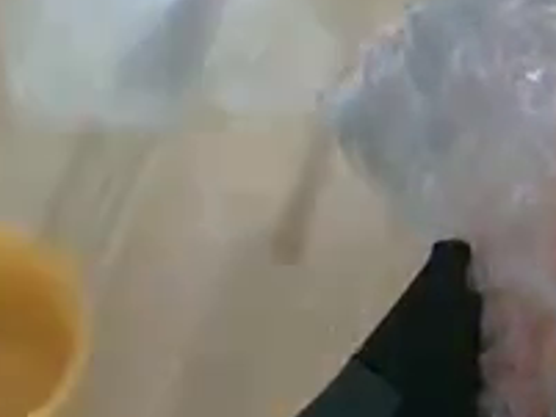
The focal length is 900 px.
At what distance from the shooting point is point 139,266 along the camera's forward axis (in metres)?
0.507

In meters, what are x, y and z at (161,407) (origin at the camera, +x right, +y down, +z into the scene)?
(-0.055, 0.098, 0.469)

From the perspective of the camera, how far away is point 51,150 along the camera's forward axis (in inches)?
21.00

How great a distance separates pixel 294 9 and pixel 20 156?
21.6cm

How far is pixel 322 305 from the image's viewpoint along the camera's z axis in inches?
20.37

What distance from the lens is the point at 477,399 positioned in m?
0.068

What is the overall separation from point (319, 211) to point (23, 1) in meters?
0.221

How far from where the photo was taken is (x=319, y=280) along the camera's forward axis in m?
0.526

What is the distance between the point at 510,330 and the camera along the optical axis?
0.263 feet

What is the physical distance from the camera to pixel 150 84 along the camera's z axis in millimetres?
572

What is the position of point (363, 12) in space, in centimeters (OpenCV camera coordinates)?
(5.8, -13.3, 60.0)

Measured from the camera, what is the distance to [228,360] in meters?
0.489

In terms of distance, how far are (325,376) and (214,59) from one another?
222 millimetres

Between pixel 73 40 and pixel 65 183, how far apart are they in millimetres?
98

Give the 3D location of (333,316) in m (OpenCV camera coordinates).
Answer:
(0.033, 0.060, 0.515)

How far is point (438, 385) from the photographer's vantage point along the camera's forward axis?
70mm

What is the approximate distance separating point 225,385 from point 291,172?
142mm

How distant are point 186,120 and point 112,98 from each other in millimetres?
45
